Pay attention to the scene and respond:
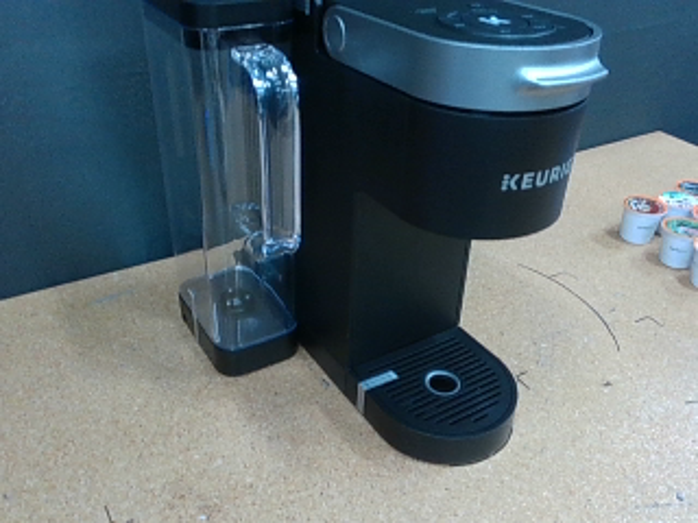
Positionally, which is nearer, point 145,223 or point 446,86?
point 446,86

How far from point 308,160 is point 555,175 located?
18.5 cm

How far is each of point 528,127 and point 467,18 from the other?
0.08 metres

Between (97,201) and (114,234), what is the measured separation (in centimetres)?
4.1

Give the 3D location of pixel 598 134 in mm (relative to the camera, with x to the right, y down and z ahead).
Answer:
(363, -193, 1021)

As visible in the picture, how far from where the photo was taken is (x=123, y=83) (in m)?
0.62

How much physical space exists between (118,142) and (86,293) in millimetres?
152

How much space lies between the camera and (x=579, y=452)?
1.697ft

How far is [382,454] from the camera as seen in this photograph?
0.51m

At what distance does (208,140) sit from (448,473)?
294mm

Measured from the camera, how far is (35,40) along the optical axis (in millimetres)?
567

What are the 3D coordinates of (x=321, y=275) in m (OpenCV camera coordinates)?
(-0.030, 0.012, 0.530)

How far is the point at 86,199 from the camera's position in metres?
0.65

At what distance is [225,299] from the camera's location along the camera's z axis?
0.53 meters

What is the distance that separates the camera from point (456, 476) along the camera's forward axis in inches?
19.39

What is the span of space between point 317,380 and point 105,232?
0.913 ft

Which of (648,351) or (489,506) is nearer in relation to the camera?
(489,506)

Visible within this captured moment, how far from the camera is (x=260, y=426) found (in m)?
0.53

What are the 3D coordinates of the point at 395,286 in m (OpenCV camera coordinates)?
(0.028, 0.020, 0.522)

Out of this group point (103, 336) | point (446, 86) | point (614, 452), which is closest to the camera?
point (446, 86)

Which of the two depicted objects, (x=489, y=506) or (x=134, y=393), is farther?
(x=134, y=393)

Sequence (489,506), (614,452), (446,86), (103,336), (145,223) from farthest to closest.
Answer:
(145,223) > (103,336) > (614,452) > (489,506) > (446,86)

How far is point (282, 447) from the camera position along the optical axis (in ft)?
1.67
